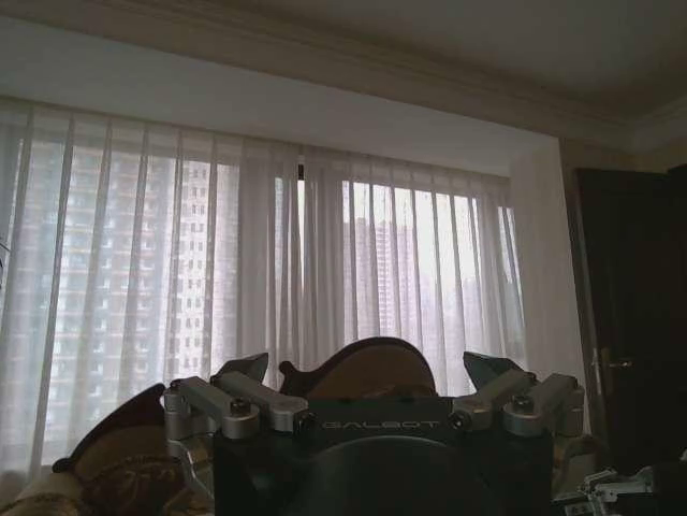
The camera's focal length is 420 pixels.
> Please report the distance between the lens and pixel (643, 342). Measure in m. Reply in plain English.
Pixel (643, 342) appears at a camera distance of 2.24 meters.
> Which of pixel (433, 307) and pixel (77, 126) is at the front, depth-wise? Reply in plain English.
Of pixel (433, 307) and pixel (77, 126), the lower depth value goes to pixel (77, 126).
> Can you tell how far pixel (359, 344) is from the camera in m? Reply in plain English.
From the viewpoint of this photo, pixel (359, 344) is 2.12 meters away.
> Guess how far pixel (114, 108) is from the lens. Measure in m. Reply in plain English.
From where the picture was taken, pixel (114, 108) is about 2.21 meters away.
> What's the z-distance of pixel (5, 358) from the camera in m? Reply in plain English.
Pixel (5, 358) is at a depth of 2.03 meters.
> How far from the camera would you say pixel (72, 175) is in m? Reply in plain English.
The estimated depth of pixel (72, 175) from the camera is 2.28 meters.
